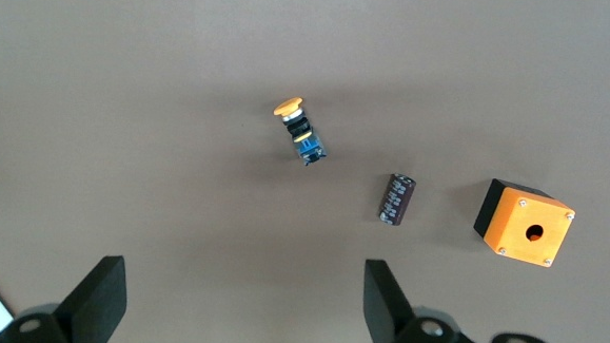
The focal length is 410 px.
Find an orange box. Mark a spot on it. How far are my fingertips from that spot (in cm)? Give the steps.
Where the fingertips would meet: pixel (248, 269), depth ~ 16.4 cm
Orange box: pixel (526, 224), depth ~ 47.8 cm
Forward = object depth - fingertip depth = 47.8 - 16.4 = 31.4 cm
Right of the fingertips ~ 30.7 cm
Down from the fingertips ~ 6.2 cm
Straight-line distance = sqrt(forward**2 + right**2 + down**2) = sqrt(31.4**2 + 30.7**2 + 6.2**2) = 44.3 cm
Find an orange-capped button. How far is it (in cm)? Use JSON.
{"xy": [299, 131], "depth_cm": 49.7}
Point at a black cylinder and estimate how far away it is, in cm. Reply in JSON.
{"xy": [396, 198], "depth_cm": 51.5}
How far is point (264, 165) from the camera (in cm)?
53.8
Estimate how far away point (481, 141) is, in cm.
52.0
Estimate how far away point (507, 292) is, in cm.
56.8
